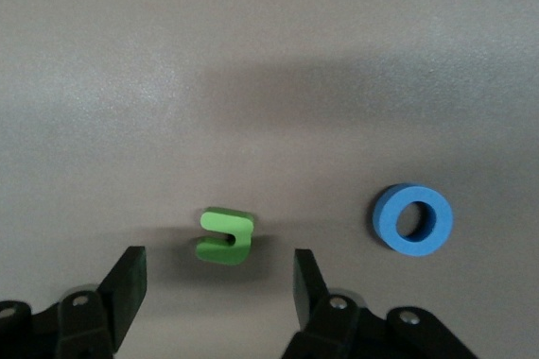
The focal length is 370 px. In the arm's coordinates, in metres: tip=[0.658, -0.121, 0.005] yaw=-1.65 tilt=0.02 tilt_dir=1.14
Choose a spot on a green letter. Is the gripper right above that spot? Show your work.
Green letter: pixel (242, 238)
Spot straight below the gripper: (220, 265)
Offset right in the picture ~ 0.011 m
Offset up in the picture ~ 0.017 m
Picture right, in the arm's axes = (cos(yaw), sin(yaw)) = (cos(-1.65), sin(-1.65)) = (-0.079, -0.997)
Picture up, in the arm's axes = (-sin(yaw), cos(yaw)) = (0.997, -0.079)
Move = offset right * picture right + offset up * picture up = 0.011 * (-0.079, -0.997) + 0.017 * (0.997, -0.079) = (0.016, -0.012) m
New position = tip + move = (0.658, -0.121) + (0.016, -0.012) = (0.674, -0.133) m
Distance to move = sqrt(0.016**2 + (-0.012)**2) = 0.02000 m
Lined up (within 0.02 m)? 0.02000 >= 0.02, so no
